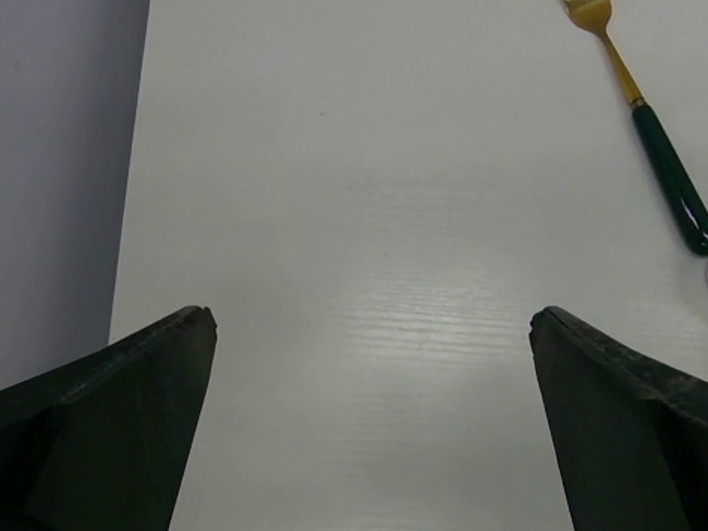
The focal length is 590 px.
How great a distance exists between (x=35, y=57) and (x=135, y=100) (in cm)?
6.3

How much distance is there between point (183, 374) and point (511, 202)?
8.56 inches

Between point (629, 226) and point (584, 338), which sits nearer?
point (584, 338)

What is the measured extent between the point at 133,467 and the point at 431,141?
24.9 cm

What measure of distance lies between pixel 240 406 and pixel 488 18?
0.254m

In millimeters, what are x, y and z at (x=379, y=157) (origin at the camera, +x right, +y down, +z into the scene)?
(14, -60, 324)

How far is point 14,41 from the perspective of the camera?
0.361 m

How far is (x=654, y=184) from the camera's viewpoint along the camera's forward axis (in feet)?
0.952

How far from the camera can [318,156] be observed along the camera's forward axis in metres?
0.332

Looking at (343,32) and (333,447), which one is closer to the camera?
(333,447)

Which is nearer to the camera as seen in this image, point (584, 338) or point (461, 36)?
point (584, 338)

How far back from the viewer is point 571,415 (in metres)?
0.116

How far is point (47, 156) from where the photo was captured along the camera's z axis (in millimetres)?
353

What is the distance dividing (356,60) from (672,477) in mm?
304

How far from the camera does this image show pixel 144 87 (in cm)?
36.2

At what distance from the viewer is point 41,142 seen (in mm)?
354

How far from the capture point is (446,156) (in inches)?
12.44

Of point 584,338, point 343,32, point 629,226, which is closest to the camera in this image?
point 584,338

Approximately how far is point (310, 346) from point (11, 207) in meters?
0.195

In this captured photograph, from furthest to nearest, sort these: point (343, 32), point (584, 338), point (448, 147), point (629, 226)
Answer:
point (343, 32), point (448, 147), point (629, 226), point (584, 338)

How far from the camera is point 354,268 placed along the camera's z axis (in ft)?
1.037

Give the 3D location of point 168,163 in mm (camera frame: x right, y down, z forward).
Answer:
(-108, -60, 349)

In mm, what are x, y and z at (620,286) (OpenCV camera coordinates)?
(134, 11, 286)
